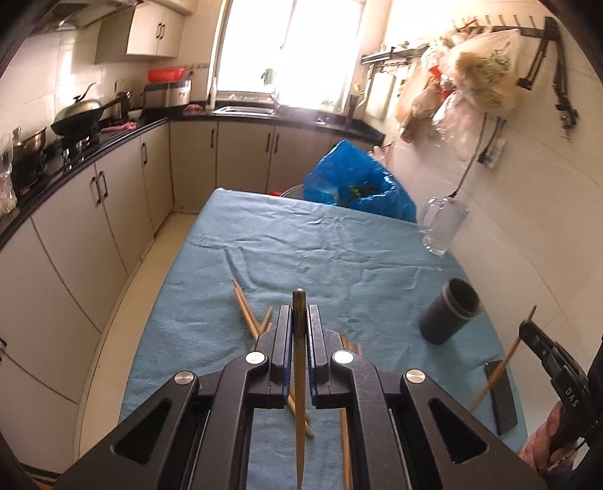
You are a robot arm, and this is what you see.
The distance between the lens and the spot at [365, 276] is 0.447 meters.
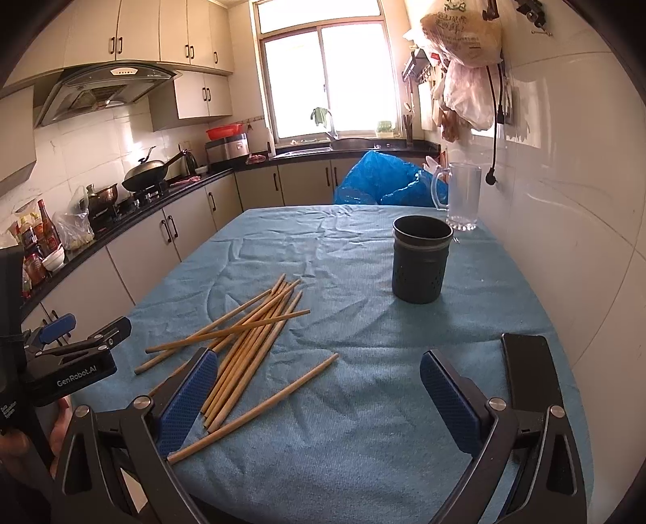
The distance between the lens and the spot at [200, 355] is 0.098 meters.
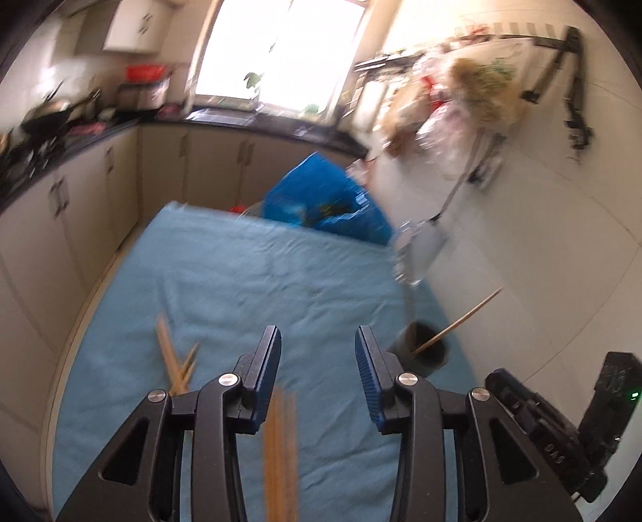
The distance between the lens and the spot at [134, 326] is 0.278 meters.
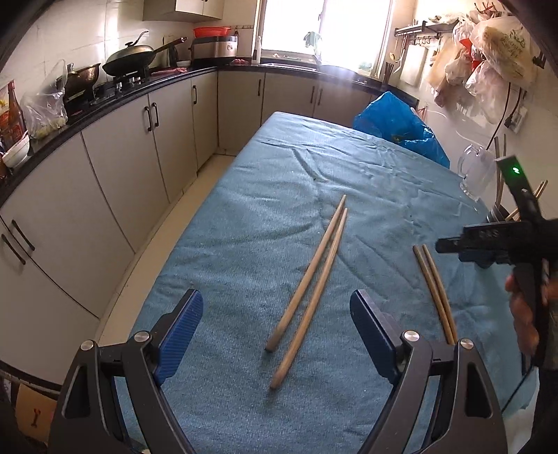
The distance between the lens and the spot at [306, 121] is 0.515 meters.
